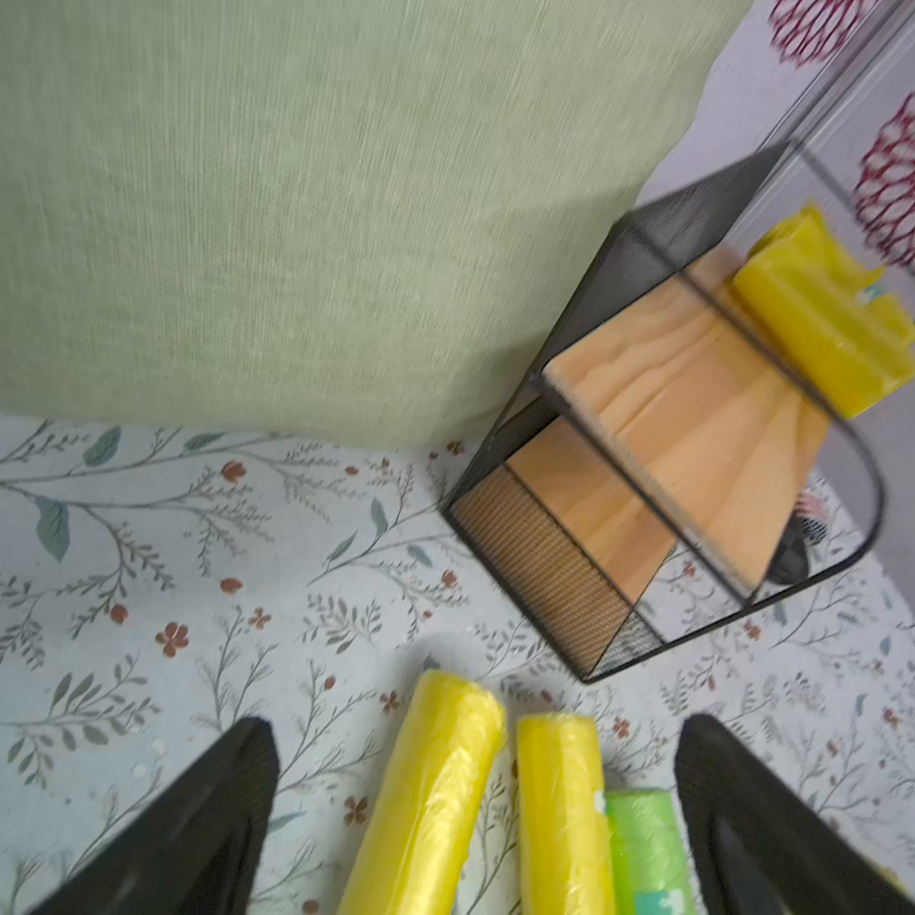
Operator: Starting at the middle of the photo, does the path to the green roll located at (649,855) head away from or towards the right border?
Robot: towards
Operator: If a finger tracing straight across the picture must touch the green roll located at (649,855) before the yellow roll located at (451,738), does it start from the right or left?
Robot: right
